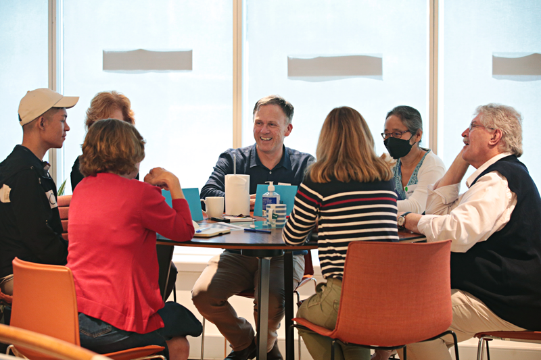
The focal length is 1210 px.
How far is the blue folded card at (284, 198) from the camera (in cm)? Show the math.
Endpoints: (255, 199), (294, 199)
Actual span ~ 19.6 cm
Span in the image = 294 - 255 = 39 px
Depth = focal length * actual span / span in the image = 1210 * 19.6 / 39 = 608.1 cm
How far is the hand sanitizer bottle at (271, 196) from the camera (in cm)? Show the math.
Endpoints: (272, 181), (263, 216)
Actual span ~ 17.8 cm
Span in the image = sqrt((272 - 263)**2 + (216 - 181)**2) = 36 px
Depth = focal length * actual span / span in the image = 1210 * 17.8 / 36 = 598.3 cm
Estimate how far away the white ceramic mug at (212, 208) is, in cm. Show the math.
Endpoints: (201, 200), (224, 200)
Actual span ~ 11.5 cm
Span in the image = 224 - 201 = 23 px
Depth = focal length * actual span / span in the image = 1210 * 11.5 / 23 = 605.0 cm
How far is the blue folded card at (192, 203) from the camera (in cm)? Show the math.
Endpoints: (162, 194), (199, 194)
Actual span ~ 18.6 cm
Span in the image = 199 - 162 = 37 px
Depth = focal length * actual span / span in the image = 1210 * 18.6 / 37 = 608.3 cm
